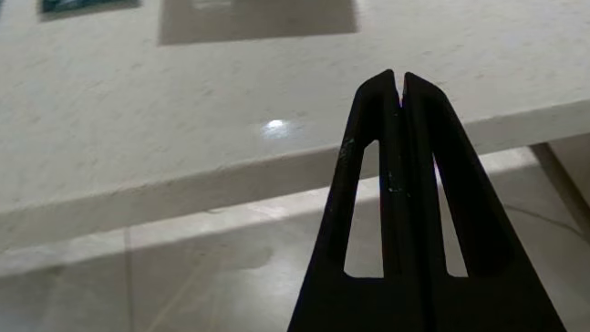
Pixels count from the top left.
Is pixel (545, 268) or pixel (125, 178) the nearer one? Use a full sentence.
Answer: Of pixel (125, 178) and pixel (545, 268), the one nearer the lens is pixel (125, 178).
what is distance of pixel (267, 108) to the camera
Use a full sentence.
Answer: The z-distance from the camera to pixel (267, 108) is 38.2 cm.
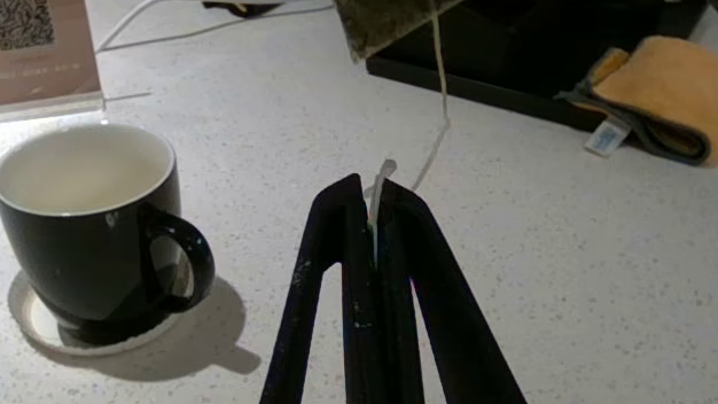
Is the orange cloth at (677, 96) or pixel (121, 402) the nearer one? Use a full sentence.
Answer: Of pixel (121, 402) and the orange cloth at (677, 96), the one nearer the lens is pixel (121, 402).
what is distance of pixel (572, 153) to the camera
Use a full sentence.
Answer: The z-distance from the camera to pixel (572, 153) is 58.1 cm.
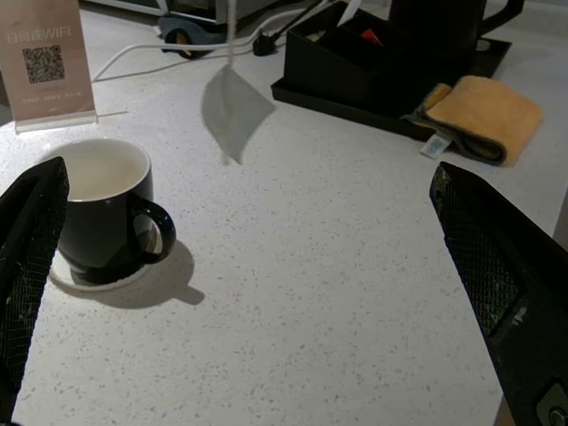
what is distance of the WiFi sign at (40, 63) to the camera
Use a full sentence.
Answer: The z-distance from the camera to the WiFi sign at (40, 63) is 55.9 cm.
